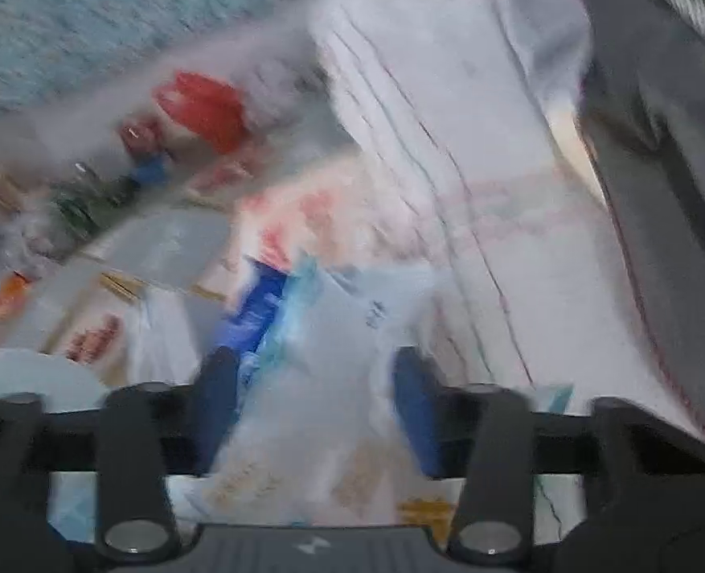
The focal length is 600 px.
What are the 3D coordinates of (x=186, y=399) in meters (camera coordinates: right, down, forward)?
(-0.028, 0.019, 0.097)

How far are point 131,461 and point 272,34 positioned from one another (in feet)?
4.977

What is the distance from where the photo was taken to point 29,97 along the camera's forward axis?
4.758ft

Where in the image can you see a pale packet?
(305,372)

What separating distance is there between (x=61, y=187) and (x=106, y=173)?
0.486 feet

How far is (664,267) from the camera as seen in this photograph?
0.237m

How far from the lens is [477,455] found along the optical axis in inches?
3.06

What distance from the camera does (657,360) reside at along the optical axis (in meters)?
0.207

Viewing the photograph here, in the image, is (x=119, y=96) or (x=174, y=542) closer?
(x=174, y=542)

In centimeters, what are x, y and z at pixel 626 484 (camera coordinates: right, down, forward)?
(3.5, 2.5, 6.7)

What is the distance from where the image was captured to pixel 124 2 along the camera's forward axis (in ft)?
4.577

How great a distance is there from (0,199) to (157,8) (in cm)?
74.3

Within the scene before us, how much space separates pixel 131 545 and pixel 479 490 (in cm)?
4.1

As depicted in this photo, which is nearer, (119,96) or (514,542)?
(514,542)

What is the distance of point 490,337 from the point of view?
240 millimetres

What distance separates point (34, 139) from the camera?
1.513 metres

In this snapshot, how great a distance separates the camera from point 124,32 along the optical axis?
4.717 feet
